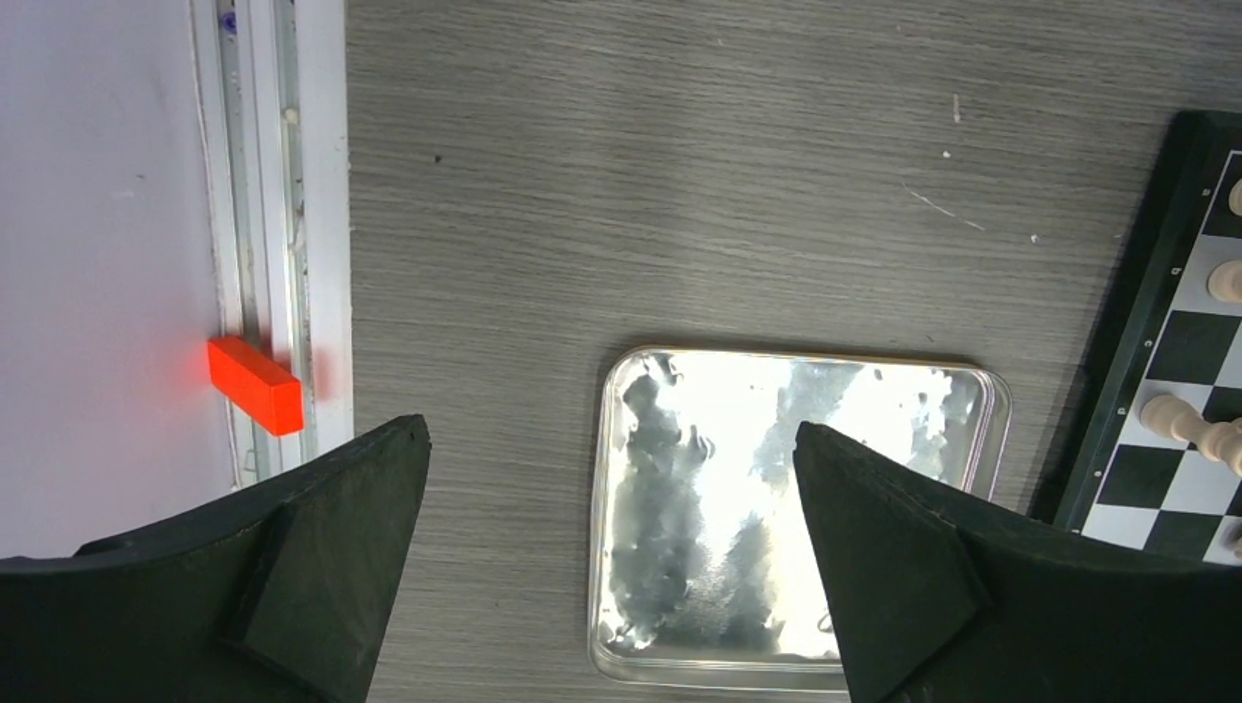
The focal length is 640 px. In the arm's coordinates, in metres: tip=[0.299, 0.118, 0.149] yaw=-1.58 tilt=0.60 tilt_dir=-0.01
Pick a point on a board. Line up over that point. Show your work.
Board: at (1148, 497)
Going straight down, the gripper lands at: (611, 310)
Gap right in the picture: about 0.252 m
Gap up in the picture: about -0.086 m
Picture right, in the arm's axes = (cos(yaw), sin(yaw)) = (cos(-1.58), sin(-1.58)) = (-0.009, -1.000)
Picture up, in the arm's axes = (-sin(yaw), cos(yaw)) = (1.000, -0.009)
Move = gap right * picture right + gap up * picture up = 0.252 * (-0.009, -1.000) + (-0.086) * (1.000, -0.009) = (-0.088, -0.251) m
New position = tip + move = (0.299, 0.118) + (-0.088, -0.251) = (0.211, -0.133) m
Distance to move = sqrt((-0.088)^2 + (-0.251)^2) = 0.266 m
Lined up already (within 0.02 m)? 0.266 >= 0.02, so no
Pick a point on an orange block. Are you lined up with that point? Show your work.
Orange block: at (257, 384)
Going straight down, the gripper lands at: (611, 310)
Gap right in the picture: about -0.165 m
Gap up in the picture: about -0.037 m
Picture right, in the arm's axes = (cos(yaw), sin(yaw)) = (cos(-1.58), sin(-1.58)) = (-0.009, -1.000)
Picture up, in the arm's axes = (-sin(yaw), cos(yaw)) = (1.000, -0.009)
Move = gap right * picture right + gap up * picture up = -0.165 * (-0.009, -1.000) + (-0.037) * (1.000, -0.009) = (-0.036, 0.165) m
New position = tip + move = (0.299, 0.118) + (-0.036, 0.165) = (0.263, 0.283) m
Distance to move = sqrt((-0.036)^2 + 0.165^2) = 0.169 m
Lined up (within 0.02 m)? 0.169 >= 0.02, so no
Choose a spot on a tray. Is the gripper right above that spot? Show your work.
Tray: at (705, 604)
Going straight down, the gripper lands at: (611, 310)
Gap right in the picture: about 0.048 m
Gap up in the picture: about -0.156 m
Picture right, in the arm's axes = (cos(yaw), sin(yaw)) = (cos(-1.58), sin(-1.58)) = (-0.009, -1.000)
Picture up, in the arm's axes = (-sin(yaw), cos(yaw)) = (1.000, -0.009)
Move = gap right * picture right + gap up * picture up = 0.048 * (-0.009, -1.000) + (-0.156) * (1.000, -0.009) = (-0.156, -0.047) m
New position = tip + move = (0.299, 0.118) + (-0.156, -0.047) = (0.143, 0.071) m
Distance to move = sqrt((-0.156)^2 + (-0.047)^2) = 0.163 m
Lined up (within 0.02 m)? 0.163 >= 0.02, so no
